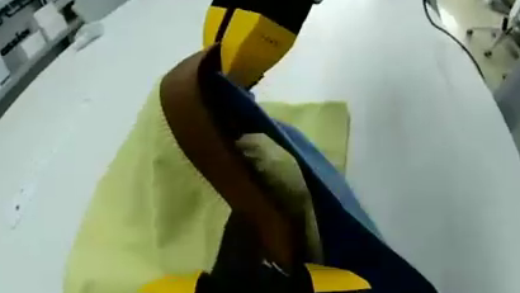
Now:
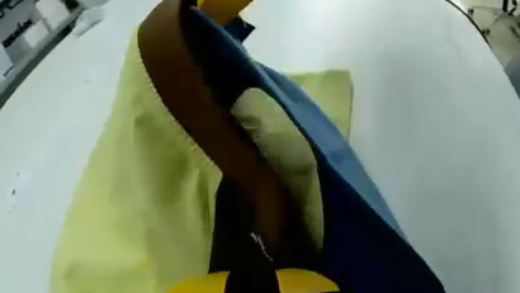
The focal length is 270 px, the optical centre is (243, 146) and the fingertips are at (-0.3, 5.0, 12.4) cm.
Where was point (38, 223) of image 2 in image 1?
[46, 240]
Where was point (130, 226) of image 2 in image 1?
[144, 248]
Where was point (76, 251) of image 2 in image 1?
[91, 270]
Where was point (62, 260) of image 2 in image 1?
[76, 278]
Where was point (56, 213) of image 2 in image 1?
[65, 231]
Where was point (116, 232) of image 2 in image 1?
[131, 253]
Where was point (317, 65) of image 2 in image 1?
[316, 94]
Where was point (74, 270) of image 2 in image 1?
[89, 288]
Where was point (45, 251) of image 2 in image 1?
[54, 268]
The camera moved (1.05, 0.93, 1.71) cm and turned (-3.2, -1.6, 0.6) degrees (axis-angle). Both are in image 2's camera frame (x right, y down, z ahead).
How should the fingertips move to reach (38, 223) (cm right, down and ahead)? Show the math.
Same point in image 1: (46, 240)
Lens distortion: too large to triangulate
Depth ≈ 22.4 cm
Right of the camera ≈ -22.5 cm
Down from the camera ≈ 8.5 cm
From the fingertips = (right, down, depth) − fingertips = (-22.5, 8.5, 22.4) − (-0.3, 5.0, 12.4) = (-22.2, 3.5, 10.0) cm
Between the fingers? no
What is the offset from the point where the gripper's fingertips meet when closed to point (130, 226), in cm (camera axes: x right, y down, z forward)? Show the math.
Same point in image 1: (144, 248)
Lens distortion: noticeable, but triangulation still works here
With the camera's turn undone = (144, 248) rotated by (3.2, 1.6, -0.6) degrees = (155, 231)
Shift in x = 155 − 130 = 25 px
Pixels from centre = 155 − 243 = -88 px
Depth = (focal length × move right − pixels from centre × move ahead) ÷ shift = (270 × 1.05 − (-88) × 1.71) ÷ 25 = (283.5 − (-150.48)) ÷ 25 = 433.98 ÷ 25 = 17.4 cm
Right of the camera ≈ -8.1 cm
Down from the camera ≈ 5.7 cm
From the fingertips = (right, down, depth) − fingertips = (-8.1, 5.7, 17.4) − (-0.3, 5.0, 12.4) = (-7.8, 0.7, 5.0) cm
Between the fingers? no
